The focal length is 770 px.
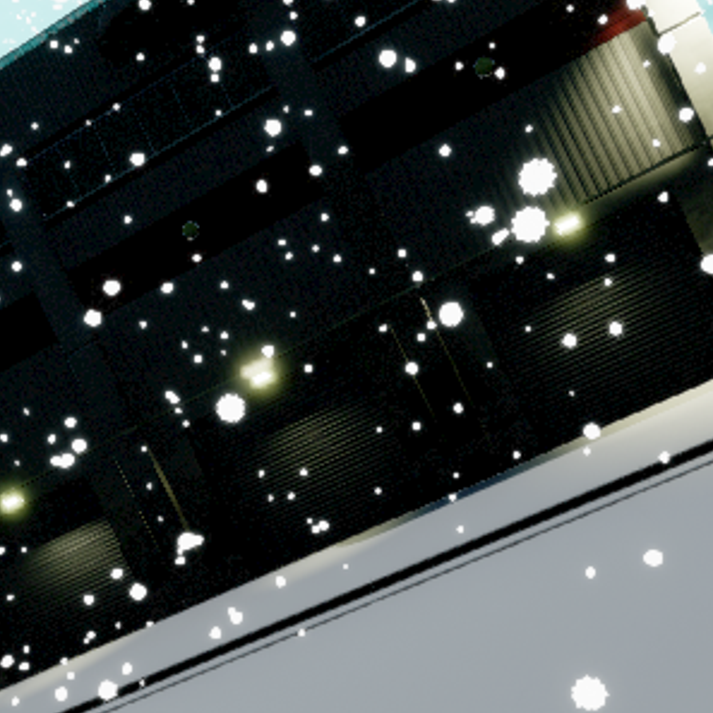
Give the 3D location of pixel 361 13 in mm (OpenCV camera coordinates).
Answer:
(37, -8100, 19145)

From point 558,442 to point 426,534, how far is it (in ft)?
16.5

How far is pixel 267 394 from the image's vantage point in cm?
1977

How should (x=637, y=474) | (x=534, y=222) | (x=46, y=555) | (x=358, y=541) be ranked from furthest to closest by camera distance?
(x=46, y=555) → (x=358, y=541) → (x=637, y=474) → (x=534, y=222)

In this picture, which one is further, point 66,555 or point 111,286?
point 66,555

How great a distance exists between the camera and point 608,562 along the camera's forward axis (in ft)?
32.8

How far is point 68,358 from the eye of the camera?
19907 millimetres

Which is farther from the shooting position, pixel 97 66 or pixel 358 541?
pixel 97 66

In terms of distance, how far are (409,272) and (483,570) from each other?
8.54 m

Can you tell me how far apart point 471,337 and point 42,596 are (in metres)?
13.8

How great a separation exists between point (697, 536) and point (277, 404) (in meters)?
12.0

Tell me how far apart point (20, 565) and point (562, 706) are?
59.7ft

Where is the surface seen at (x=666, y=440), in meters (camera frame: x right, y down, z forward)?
(5.53, 1.57, 14.09)

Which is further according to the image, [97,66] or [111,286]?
[97,66]

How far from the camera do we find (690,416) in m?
15.2

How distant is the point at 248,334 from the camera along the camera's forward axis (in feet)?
63.8

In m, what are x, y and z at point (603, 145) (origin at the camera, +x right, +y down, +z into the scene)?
(5.55, -4.71, 18.29)

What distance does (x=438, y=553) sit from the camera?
1336 cm

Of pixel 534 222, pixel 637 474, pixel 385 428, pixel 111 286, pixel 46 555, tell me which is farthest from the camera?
pixel 46 555

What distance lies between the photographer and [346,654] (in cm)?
1102

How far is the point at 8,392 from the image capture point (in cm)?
2038

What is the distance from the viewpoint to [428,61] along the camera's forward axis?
61.7 ft

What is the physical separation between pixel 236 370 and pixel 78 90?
8297mm
